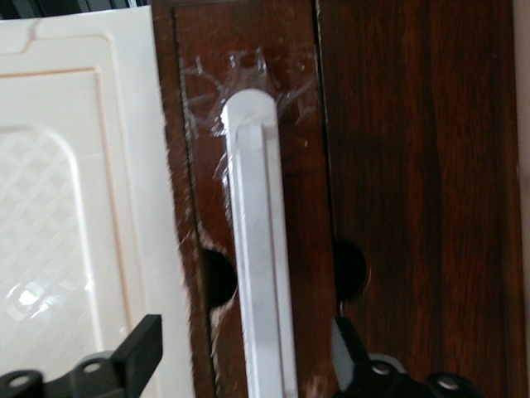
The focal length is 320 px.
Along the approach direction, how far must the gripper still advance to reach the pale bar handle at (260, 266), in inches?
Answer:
0.8 in.
